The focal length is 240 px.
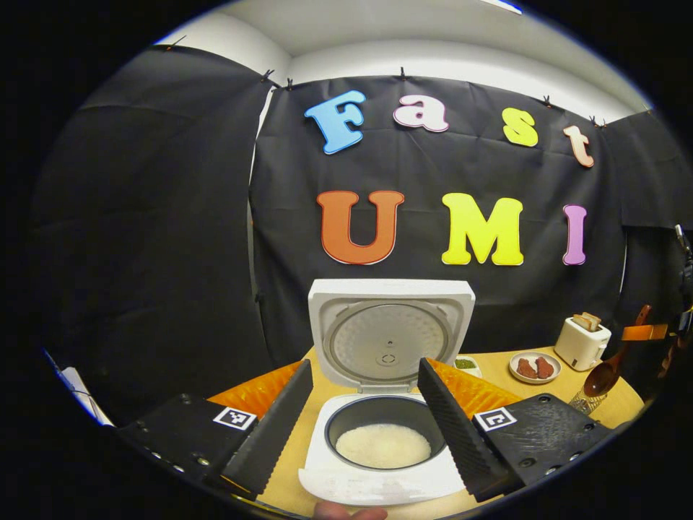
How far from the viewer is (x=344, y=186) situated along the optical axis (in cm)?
82.2

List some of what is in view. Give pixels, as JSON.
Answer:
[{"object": "rice cooker", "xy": [382, 426]}, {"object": "wire chopstick holder", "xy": [588, 401]}]

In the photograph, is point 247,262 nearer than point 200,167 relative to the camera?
No

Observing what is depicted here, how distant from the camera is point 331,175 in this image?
82.8 centimetres

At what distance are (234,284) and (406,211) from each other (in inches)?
27.44

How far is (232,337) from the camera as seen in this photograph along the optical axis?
75.7 cm

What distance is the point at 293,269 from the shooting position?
2.850 feet

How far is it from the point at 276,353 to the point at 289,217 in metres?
0.672

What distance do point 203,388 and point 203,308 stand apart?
1.135 feet

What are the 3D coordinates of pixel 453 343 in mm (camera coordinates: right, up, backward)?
(160, -145, -301)

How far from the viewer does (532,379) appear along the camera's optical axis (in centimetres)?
40.4

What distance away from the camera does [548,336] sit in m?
0.659

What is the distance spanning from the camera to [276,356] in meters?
0.932

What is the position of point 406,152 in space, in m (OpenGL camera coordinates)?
(0.213, 0.462, -0.755)

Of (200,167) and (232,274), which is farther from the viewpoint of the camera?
(232,274)

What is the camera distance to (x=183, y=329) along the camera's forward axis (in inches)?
22.87

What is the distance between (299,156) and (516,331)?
47.76 inches
